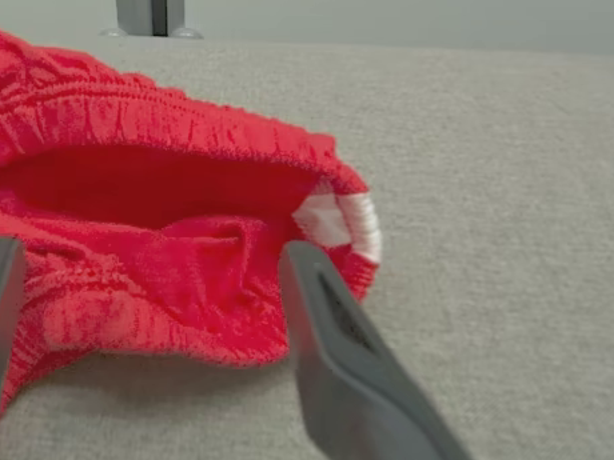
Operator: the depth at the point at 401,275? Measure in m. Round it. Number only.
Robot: 0.22
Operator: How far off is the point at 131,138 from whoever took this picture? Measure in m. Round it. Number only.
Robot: 0.17
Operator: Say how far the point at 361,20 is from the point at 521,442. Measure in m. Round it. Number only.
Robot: 0.55
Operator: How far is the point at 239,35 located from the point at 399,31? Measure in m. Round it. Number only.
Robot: 0.16
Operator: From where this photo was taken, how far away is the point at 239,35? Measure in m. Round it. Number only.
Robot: 0.67
